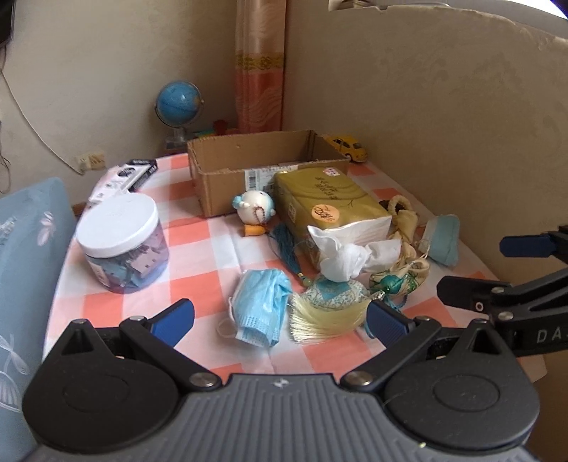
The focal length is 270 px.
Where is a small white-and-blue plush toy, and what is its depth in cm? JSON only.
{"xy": [254, 210], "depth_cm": 31.7}
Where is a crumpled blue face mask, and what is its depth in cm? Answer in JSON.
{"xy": [261, 305], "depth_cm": 21.2}
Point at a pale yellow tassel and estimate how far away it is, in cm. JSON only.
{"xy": [325, 316], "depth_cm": 23.8}
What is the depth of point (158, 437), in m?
0.038
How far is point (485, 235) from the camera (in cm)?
31.7
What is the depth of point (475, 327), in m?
0.077
